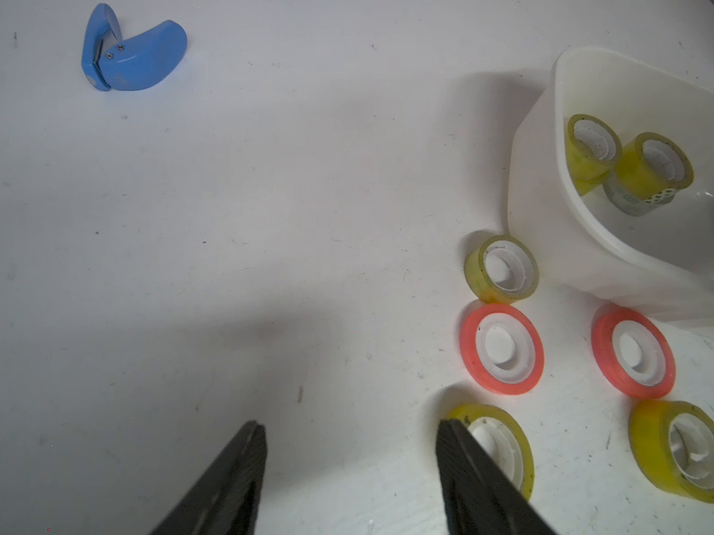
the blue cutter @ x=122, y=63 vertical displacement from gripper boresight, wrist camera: 10.8 cm up
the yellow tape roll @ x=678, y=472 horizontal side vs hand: right
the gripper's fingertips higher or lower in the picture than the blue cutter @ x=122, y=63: lower
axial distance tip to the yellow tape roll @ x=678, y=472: 3.7 cm
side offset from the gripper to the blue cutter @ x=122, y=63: 15.0 cm to the left
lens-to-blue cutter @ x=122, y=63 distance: 19.4 cm
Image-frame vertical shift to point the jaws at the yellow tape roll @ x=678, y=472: down
